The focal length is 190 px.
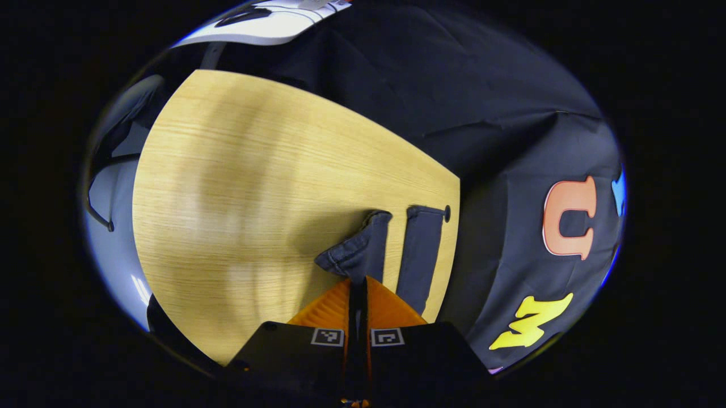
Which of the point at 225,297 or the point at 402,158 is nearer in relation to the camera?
the point at 225,297

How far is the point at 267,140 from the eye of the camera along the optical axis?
0.14 metres

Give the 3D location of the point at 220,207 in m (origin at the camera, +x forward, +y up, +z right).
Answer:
(0.117, 0.000, -0.117)

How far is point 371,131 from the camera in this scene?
0.786 ft

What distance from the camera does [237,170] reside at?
0.411 ft

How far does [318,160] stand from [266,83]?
119 mm

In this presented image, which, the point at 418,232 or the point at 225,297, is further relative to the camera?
the point at 418,232

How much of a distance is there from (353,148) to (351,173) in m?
0.04

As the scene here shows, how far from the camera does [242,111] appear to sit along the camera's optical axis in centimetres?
11.8

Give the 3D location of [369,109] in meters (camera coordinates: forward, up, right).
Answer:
(0.636, 0.455, 0.029)

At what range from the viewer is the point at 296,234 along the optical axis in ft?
0.56

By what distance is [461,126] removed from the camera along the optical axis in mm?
553

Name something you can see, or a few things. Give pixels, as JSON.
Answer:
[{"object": "dark grey denim jeans", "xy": [363, 251]}]

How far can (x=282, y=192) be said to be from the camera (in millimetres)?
158

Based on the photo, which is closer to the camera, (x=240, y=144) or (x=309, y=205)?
(x=240, y=144)

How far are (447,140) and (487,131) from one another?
17.9cm

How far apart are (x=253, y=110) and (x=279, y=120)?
0.03 metres

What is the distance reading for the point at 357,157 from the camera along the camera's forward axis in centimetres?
22.2
